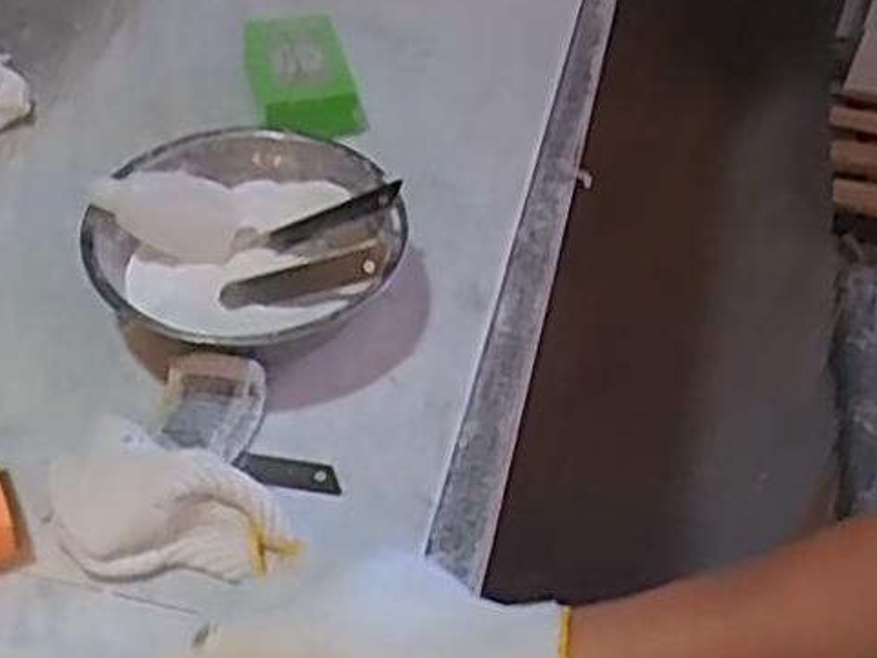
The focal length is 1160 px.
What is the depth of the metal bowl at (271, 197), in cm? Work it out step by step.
Edge pixels: (78, 240), (408, 240)
True span ≈ 17.6 cm
Span in pixels = 408 - 78 = 330 px
Depth = focal length × true span / span in pixels = 1160 × 17.6 / 330 = 61.9 cm
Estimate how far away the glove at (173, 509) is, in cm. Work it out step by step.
Edge pixels: (48, 498), (275, 500)
True span ≈ 10.2 cm
Span in pixels = √((275 - 48)² + (500 - 498)²) = 227 px
Depth = focal length × true span / span in pixels = 1160 × 10.2 / 227 = 52.1 cm
